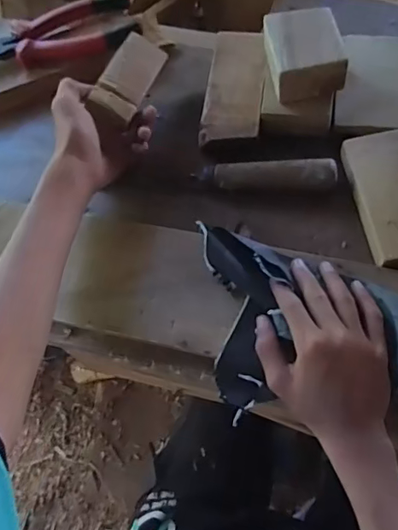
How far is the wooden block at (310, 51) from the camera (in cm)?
45.9
